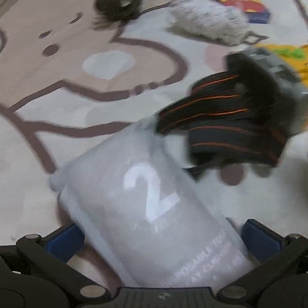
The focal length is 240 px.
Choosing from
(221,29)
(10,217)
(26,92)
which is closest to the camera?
(10,217)

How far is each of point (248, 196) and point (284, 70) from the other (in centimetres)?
9.2

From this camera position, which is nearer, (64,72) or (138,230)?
(138,230)

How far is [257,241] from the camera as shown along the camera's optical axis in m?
0.113

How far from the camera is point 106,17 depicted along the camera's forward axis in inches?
11.10

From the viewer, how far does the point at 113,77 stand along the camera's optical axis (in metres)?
0.232

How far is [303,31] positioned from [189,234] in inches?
10.45

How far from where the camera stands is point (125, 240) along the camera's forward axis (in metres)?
0.123

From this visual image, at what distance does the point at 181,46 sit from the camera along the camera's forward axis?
23.8 centimetres

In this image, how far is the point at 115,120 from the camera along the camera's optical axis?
0.668 ft

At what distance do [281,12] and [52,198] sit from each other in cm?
33.5

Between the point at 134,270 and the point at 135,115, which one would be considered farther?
the point at 135,115

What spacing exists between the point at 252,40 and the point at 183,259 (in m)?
0.230

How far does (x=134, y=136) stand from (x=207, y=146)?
0.048 meters

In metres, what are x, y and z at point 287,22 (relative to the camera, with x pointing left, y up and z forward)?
(-0.162, 0.165, 0.229)

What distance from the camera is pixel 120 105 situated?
212 mm

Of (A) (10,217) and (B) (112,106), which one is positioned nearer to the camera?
(A) (10,217)

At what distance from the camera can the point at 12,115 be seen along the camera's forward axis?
8.73 inches

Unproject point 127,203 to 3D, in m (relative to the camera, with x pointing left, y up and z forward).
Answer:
(0.014, -0.027, 0.128)

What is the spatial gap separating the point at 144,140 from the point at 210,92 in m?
0.060

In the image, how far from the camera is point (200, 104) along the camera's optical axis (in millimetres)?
160

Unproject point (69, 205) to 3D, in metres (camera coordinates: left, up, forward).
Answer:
(0.050, -0.030, 0.134)

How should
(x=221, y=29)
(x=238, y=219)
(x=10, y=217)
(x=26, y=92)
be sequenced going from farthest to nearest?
(x=26, y=92)
(x=221, y=29)
(x=10, y=217)
(x=238, y=219)
